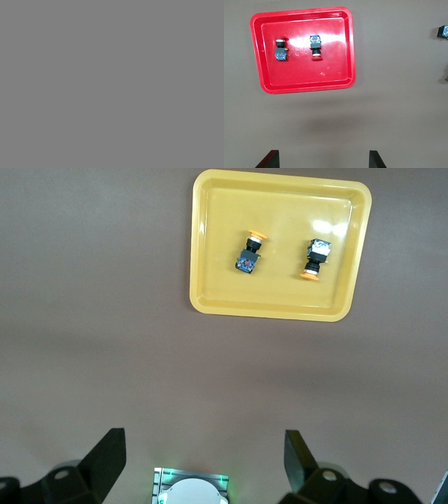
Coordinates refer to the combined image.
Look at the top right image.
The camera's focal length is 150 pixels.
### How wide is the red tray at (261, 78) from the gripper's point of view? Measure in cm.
33.0 centimeters

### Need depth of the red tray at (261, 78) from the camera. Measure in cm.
52.0 centimeters

